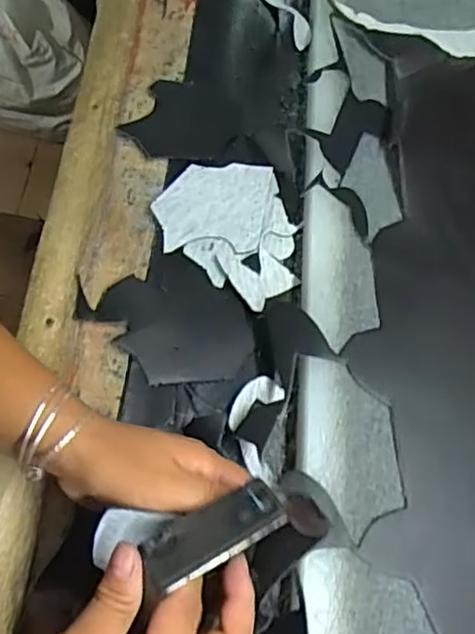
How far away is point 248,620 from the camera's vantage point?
0.337m

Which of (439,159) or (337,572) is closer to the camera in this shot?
(337,572)

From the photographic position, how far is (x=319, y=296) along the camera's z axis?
0.538 m

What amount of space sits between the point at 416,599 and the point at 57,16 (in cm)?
154.8

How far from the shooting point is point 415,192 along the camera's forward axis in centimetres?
60.1

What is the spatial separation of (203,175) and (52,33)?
1134 millimetres

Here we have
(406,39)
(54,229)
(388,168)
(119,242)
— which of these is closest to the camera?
(54,229)

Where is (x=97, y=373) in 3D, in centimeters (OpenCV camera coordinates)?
(-11.4, 4.5, 50.2)

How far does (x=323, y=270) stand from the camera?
1.810 ft

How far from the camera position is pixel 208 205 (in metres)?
0.594

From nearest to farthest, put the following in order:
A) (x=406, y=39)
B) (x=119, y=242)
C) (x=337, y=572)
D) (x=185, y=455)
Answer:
(x=185, y=455)
(x=337, y=572)
(x=119, y=242)
(x=406, y=39)

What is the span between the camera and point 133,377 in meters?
0.502

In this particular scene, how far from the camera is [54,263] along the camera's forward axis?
493 mm

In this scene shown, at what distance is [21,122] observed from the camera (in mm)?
1665

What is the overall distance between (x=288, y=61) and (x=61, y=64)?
98.0 cm

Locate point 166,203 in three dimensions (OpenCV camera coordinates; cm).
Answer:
(-6.6, -10.6, 57.1)

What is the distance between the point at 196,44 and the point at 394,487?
0.496m

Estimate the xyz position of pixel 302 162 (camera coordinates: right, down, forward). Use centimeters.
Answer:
(6.7, -16.1, 65.1)

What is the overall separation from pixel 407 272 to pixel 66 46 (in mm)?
1281

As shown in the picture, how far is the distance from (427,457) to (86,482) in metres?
0.272

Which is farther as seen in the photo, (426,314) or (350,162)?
(350,162)

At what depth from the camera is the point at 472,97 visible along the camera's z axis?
65.9 centimetres
